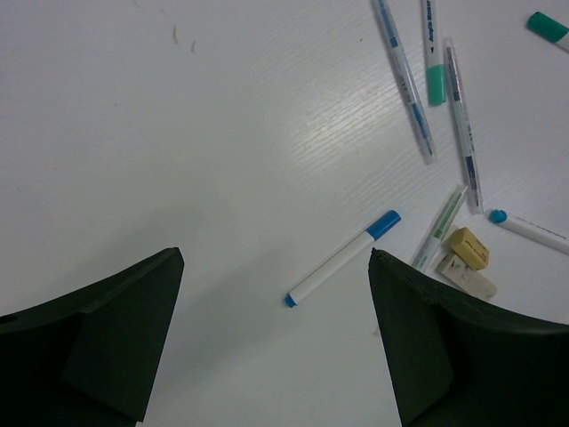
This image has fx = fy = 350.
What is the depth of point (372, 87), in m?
0.29
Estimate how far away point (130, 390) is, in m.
0.10
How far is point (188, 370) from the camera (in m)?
0.30
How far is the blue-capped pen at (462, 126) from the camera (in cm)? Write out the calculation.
True size: about 15.3 cm
Opposite edges: (445, 38), (479, 212)
Size in the image = sqrt((479 - 445)^2 + (212 - 38)^2) = 177 px
Depth = focal length * true size / size in the image = 350 * 15.3 / 177 = 30.3 cm
